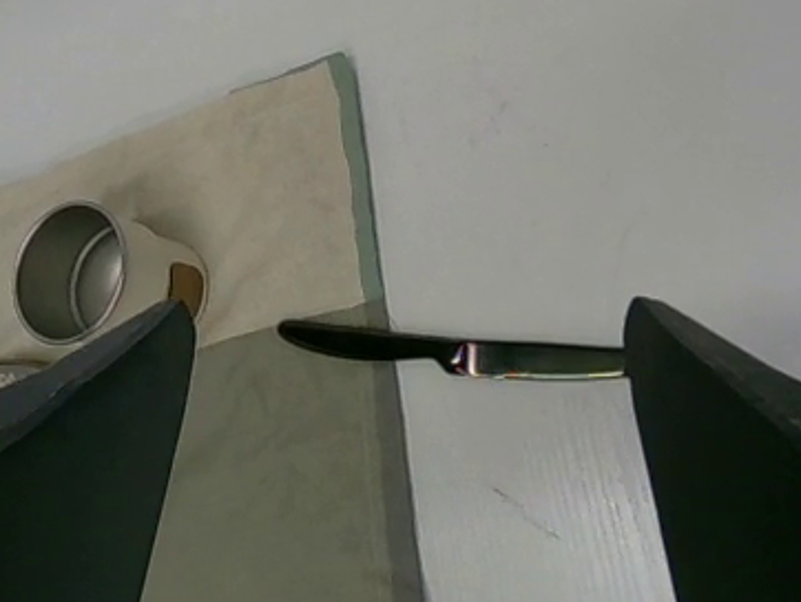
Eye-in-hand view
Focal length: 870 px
1. Suppose a haze effect is added that grows stronger toward the top of the picture; which of the knife @ column 492, row 359 or the cup @ column 94, row 266 looks hazier?
The cup.
2. Imagine looking back at the camera from the far side of the scene. Would the knife @ column 492, row 359 be on your right or left compared to the cup @ column 94, row 266?
Left.
3. If I put my fingers on the right side of the knife @ column 492, row 359, from the camera's view, are they between the knife @ column 492, row 359 and the cup @ column 94, row 266?
No.
